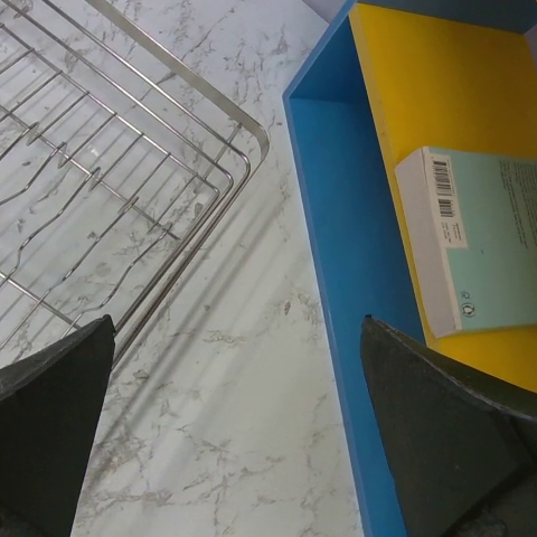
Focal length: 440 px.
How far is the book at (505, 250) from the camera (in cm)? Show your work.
True size ≈ 12.9 cm
Edges: (494, 155), (515, 326)
Size in the image = √((515 - 494)² + (326 - 155)²) = 172 px
Depth = focal length · true size / size in the image = 440 · 12.9 / 172 = 33.0 cm
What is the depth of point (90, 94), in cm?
41.2
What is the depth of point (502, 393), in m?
0.084
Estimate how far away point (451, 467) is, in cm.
8.7
